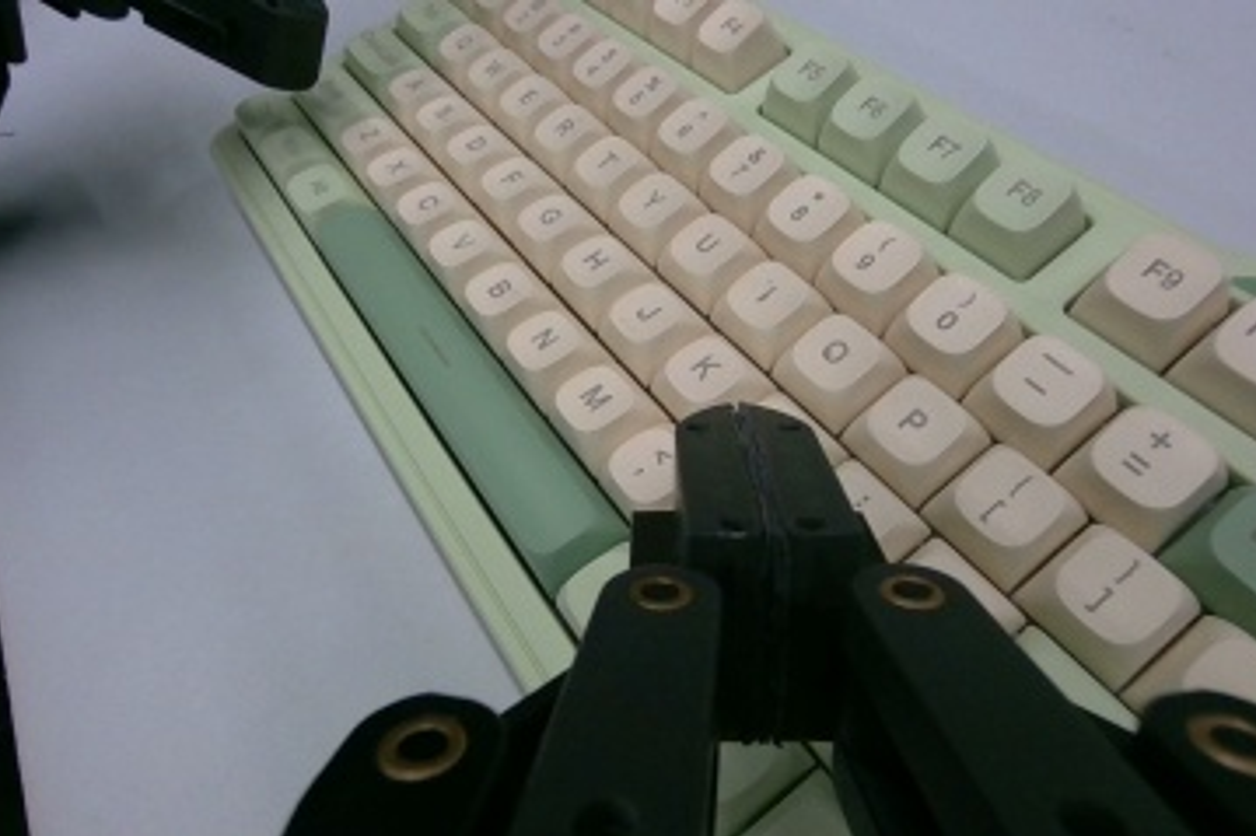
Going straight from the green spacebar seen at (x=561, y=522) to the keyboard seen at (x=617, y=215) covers 7.3 centimetres.
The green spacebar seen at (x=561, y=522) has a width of 1.7 centimetres.
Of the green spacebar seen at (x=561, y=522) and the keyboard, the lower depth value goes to the green spacebar.
